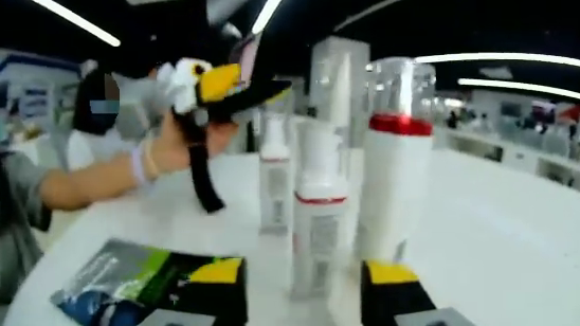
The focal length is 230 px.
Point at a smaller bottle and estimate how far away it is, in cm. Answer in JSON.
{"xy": [274, 151], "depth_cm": 21.0}
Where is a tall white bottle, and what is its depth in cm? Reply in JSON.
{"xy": [397, 144], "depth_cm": 13.0}
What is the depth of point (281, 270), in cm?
17.7
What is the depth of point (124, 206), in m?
0.250
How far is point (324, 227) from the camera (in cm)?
12.5
